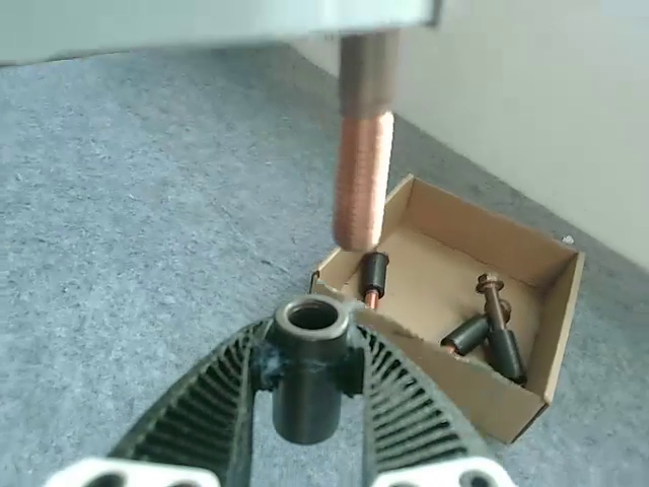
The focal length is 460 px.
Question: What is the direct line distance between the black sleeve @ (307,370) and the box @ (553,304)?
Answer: A straight line from the black sleeve @ (307,370) to the box @ (553,304) would be 290 millimetres long.

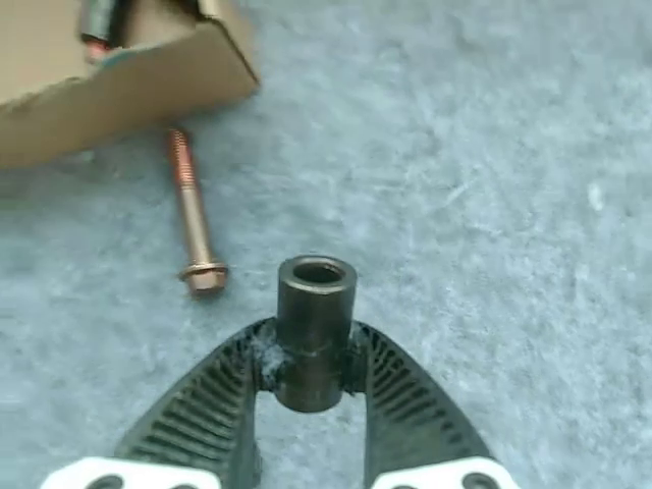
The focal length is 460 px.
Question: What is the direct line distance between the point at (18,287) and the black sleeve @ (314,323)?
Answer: A straight line from the point at (18,287) to the black sleeve @ (314,323) would be 180 millimetres long.

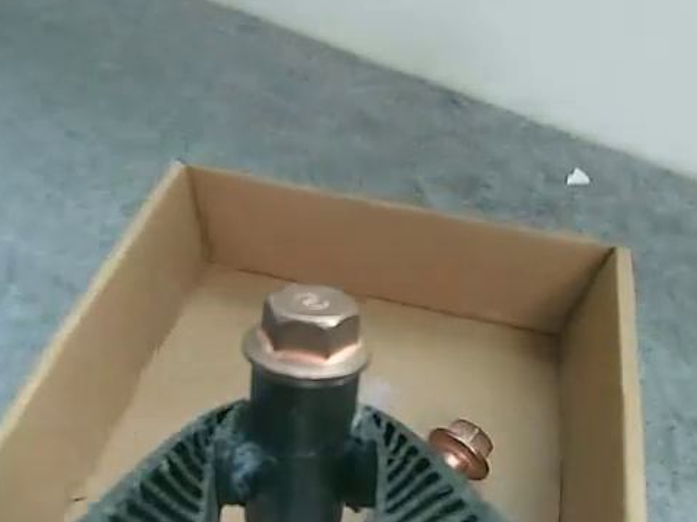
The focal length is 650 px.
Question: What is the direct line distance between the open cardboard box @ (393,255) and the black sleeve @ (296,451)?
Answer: A straight line from the open cardboard box @ (393,255) to the black sleeve @ (296,451) would be 133 millimetres long.

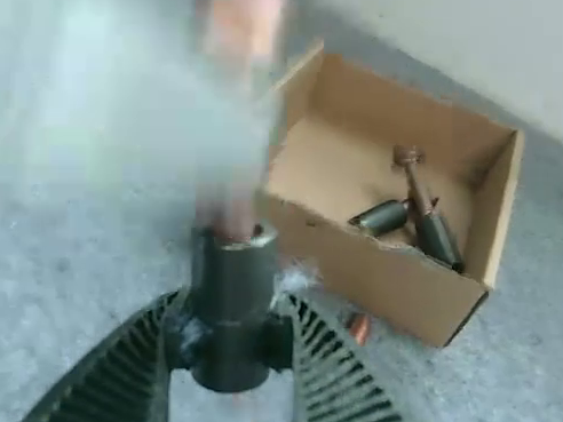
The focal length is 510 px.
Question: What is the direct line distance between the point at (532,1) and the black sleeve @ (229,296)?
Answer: A straight line from the point at (532,1) to the black sleeve @ (229,296) would be 420 millimetres long.

